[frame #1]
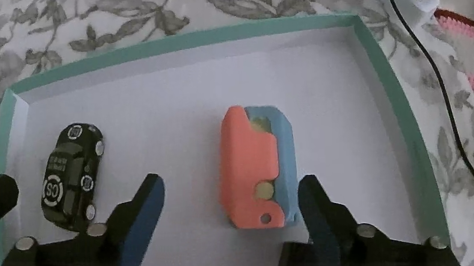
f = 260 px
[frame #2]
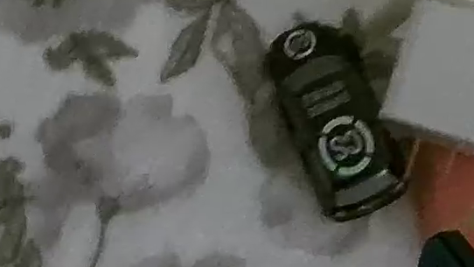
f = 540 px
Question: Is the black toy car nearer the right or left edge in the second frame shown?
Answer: Right

